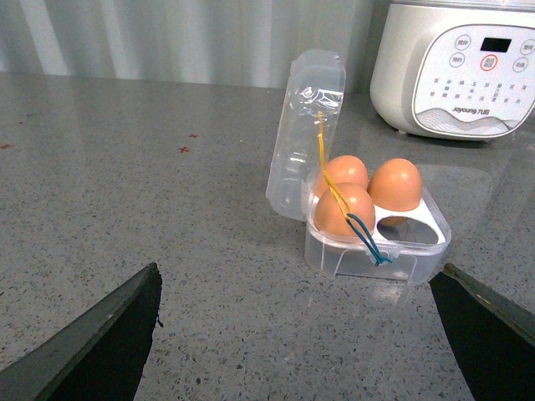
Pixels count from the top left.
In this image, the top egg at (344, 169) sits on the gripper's right.
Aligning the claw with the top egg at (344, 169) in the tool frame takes 5 centimeters to the right and 3 centimeters down.
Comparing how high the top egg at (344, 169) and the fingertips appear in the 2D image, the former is higher.
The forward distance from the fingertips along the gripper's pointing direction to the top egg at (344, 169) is 16 centimeters.
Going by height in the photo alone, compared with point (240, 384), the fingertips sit higher.
